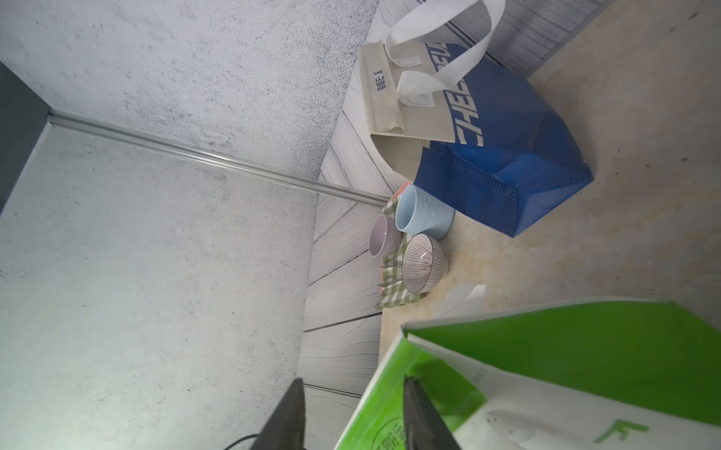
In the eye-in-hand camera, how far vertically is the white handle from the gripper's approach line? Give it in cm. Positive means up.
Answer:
10.0
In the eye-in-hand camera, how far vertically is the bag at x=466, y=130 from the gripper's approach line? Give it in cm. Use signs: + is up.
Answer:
6.6
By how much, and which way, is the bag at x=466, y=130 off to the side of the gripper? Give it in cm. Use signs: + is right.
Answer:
10.6
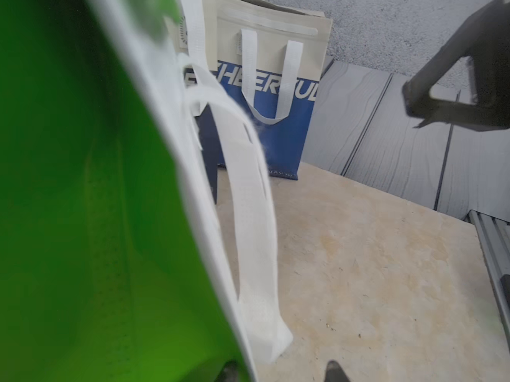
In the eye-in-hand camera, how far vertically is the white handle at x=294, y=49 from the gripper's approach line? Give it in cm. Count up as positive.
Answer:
12.9
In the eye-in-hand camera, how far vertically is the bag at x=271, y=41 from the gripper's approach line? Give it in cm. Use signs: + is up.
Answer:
14.0
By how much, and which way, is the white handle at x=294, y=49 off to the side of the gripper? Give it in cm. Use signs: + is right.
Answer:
3.6
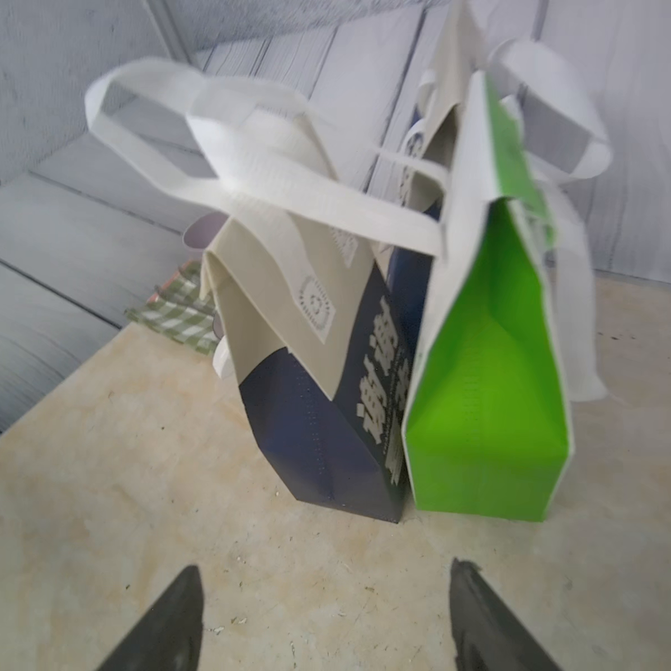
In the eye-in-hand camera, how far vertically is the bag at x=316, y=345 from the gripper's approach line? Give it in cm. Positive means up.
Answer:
0.6
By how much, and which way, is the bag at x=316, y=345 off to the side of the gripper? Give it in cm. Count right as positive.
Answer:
-0.9
